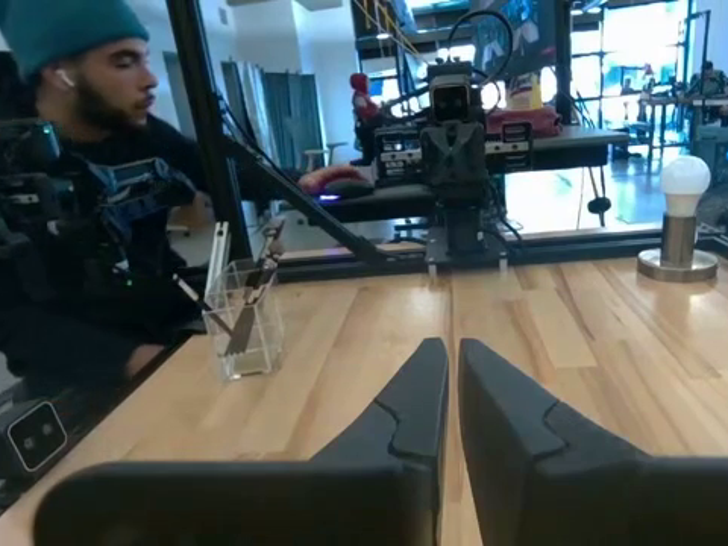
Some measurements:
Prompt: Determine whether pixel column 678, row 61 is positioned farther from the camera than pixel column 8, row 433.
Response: yep

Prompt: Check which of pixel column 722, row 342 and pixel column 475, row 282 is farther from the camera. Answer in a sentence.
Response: Looking at pixel column 722, row 342 and pixel column 475, row 282, the one further back is pixel column 475, row 282.

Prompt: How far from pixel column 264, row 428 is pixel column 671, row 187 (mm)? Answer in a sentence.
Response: From pixel column 671, row 187 to pixel column 264, row 428 it is 560 mm.

